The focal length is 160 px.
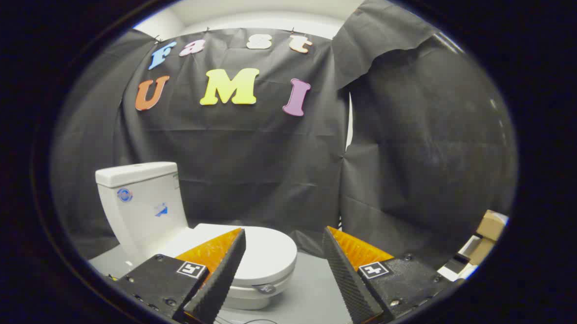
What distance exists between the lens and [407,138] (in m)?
0.53

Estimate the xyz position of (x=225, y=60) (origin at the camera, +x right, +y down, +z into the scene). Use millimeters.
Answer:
(-473, -896, 875)

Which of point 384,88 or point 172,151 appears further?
point 172,151

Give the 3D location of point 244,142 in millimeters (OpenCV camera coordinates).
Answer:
(-307, -159, 1056)

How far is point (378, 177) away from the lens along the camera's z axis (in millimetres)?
734

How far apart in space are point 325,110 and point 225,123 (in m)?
0.71

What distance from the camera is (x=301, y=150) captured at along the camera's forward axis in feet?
3.85

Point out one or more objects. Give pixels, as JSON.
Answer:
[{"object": "cardboard box", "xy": [491, 225]}, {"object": "thin cable", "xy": [250, 321]}, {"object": "grey floor", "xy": [312, 288]}]

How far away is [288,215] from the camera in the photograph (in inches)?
47.36

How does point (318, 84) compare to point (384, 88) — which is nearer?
point (384, 88)

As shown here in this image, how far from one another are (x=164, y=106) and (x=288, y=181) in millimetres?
1198

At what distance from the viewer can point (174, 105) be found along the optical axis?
847 millimetres

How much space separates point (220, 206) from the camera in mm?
1081

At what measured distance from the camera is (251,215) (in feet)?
3.82

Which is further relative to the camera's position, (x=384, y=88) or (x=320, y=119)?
(x=320, y=119)

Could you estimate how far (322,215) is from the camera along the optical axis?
1.13 meters

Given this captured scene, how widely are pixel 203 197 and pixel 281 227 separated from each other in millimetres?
688

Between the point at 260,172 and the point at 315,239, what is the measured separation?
2.507ft
